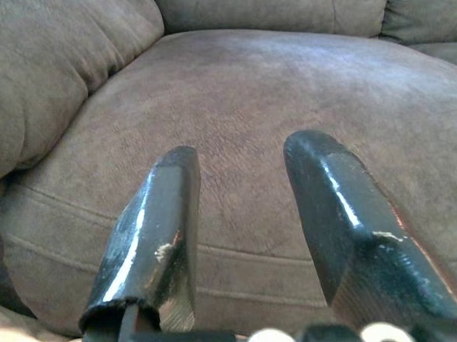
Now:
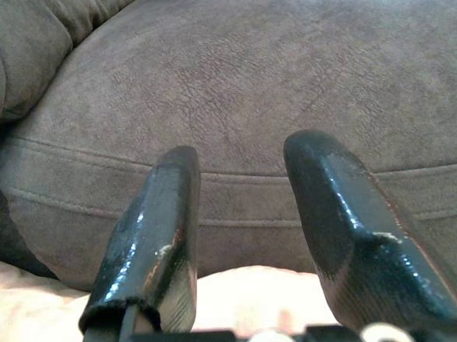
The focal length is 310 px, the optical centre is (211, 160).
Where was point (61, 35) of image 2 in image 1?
[80, 90]
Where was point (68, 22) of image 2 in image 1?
[87, 76]
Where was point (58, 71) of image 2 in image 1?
[72, 124]
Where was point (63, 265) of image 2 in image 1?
[46, 311]
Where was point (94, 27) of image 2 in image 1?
[109, 76]
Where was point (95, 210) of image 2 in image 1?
[89, 266]
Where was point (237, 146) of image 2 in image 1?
[230, 224]
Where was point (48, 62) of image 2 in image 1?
[64, 117]
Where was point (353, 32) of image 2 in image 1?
[346, 127]
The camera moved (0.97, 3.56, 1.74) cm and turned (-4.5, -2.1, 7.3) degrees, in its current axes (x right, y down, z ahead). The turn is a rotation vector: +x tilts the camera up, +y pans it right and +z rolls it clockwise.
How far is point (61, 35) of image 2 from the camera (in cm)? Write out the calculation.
Same point in image 1: (80, 90)
Lens distortion: small
Corrected for the turn = (80, 90) rotated by (4.5, 2.1, -7.3) degrees = (82, 82)
Parallax in y = 82 - 35 = 47 px
Pixels from centre = 82 - 160 = -78 px
Depth = (focal length × move down - pixels from centre × move ahead) / parallax = (310 × 3.56 - (-78) × 1.74) / 47 = (1103.6 - (-135.72)) / 47 = 1239.32 / 47 = 26.4 cm
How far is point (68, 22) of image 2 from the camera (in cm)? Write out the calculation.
Same point in image 1: (87, 76)
Lens distortion: small
Corrected for the turn = (87, 76) rotated by (4.5, 2.1, -7.3) degrees = (86, 67)
Parallax in y = 67 - 22 = 45 px
Pixels from centre = 67 - 160 = -93 px
Depth = (focal length × move down - pixels from centre × move ahead) / parallax = (310 × 3.56 - (-93) × 1.74) / 45 = (1103.6 - (-161.82)) / 45 = 1265.42 / 45 = 28.1 cm
